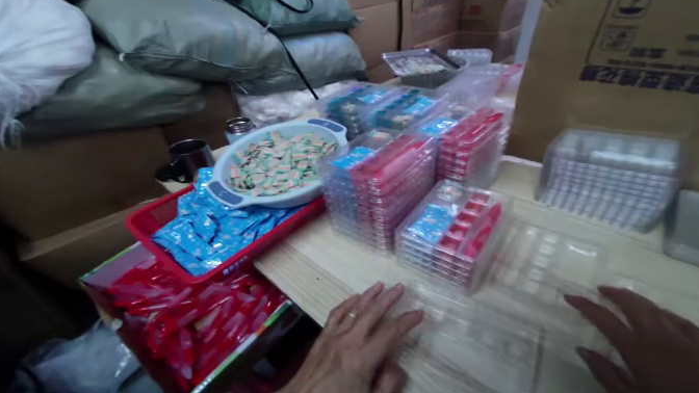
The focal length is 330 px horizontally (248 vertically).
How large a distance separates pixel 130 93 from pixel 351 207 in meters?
0.685

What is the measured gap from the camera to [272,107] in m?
1.100

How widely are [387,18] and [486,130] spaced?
125.8 centimetres

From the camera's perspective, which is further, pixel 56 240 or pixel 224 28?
pixel 56 240

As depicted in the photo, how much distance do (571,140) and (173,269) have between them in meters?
0.628

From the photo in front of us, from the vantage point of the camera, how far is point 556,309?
0.436 metres

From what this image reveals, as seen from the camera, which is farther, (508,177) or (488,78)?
(488,78)

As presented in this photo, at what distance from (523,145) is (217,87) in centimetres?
89.7

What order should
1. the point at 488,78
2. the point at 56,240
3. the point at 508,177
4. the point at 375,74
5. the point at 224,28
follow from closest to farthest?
the point at 508,177 < the point at 224,28 < the point at 488,78 < the point at 56,240 < the point at 375,74

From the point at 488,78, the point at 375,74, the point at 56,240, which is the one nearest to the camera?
the point at 488,78

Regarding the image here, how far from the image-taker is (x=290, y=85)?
3.520 feet

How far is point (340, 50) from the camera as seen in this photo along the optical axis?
3.662 feet

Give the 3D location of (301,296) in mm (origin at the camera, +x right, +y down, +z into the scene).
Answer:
(-63, 166, 480)

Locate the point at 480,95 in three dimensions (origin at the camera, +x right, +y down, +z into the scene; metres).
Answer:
(0.357, -0.359, 0.845)

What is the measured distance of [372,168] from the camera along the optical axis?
415 mm

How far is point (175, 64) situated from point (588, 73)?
33.58 inches

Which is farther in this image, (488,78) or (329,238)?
(488,78)

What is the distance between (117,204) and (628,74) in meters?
1.329

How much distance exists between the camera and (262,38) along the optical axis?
838 millimetres

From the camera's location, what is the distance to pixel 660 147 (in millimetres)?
473

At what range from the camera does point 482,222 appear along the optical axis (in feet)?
1.448

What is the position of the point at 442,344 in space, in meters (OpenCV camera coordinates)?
(0.101, 0.209, 0.421)

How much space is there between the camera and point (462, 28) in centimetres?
177.8
